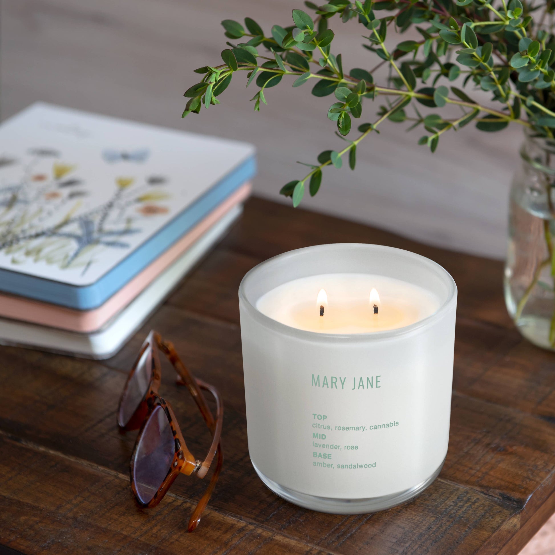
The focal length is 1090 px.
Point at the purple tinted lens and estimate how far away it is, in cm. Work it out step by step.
Pixel: (153, 455)
Edge pixels: (144, 502), (161, 407)
Apparent size = √((161 − 144)² + (502 − 407)²) = 97 px
True size ≈ 4.6 cm
Depth = focal length × true size ÷ apparent size = 1090 × 4.6 ÷ 97 = 51.7 cm
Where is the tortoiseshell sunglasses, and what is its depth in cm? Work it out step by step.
Pixel: (164, 427)
Edge pixels: (151, 332), (189, 530)
Apparent size = √((189 − 151)² + (530 − 332)²) = 202 px
True size ≈ 9.7 cm
Depth = focal length × true size ÷ apparent size = 1090 × 9.7 ÷ 202 = 52.3 cm
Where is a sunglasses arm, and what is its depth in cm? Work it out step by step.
Pixel: (198, 400)
Edge pixels: (157, 333), (221, 455)
Apparent size = √((221 − 157)² + (455 − 333)²) = 138 px
True size ≈ 7.3 cm
Depth = focal length × true size ÷ apparent size = 1090 × 7.3 ÷ 138 = 57.7 cm
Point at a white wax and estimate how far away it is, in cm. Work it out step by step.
Pixel: (348, 303)
Edge pixels: (256, 303), (439, 303)
Apparent size = 439 − 256 = 183 px
True size ≈ 8.3 cm
Depth = focal length × true size ÷ apparent size = 1090 × 8.3 ÷ 183 = 49.4 cm
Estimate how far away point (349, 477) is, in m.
0.48
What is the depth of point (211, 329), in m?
0.66
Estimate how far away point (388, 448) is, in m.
0.47
